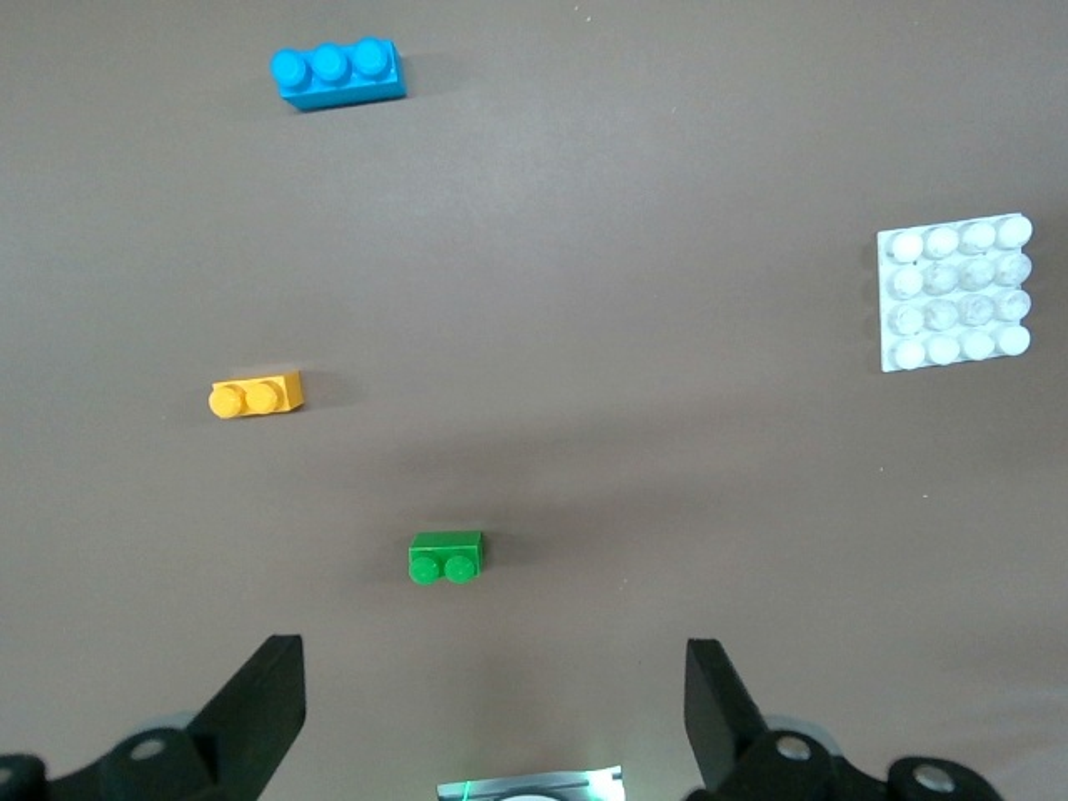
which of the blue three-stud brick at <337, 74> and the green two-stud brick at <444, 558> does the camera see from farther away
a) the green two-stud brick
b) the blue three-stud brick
a)
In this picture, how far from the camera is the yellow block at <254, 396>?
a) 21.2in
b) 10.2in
a)
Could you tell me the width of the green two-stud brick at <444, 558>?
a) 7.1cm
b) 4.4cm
b)
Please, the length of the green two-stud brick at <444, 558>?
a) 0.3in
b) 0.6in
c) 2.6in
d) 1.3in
c)
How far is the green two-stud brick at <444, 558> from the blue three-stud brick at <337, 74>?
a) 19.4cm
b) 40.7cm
b)
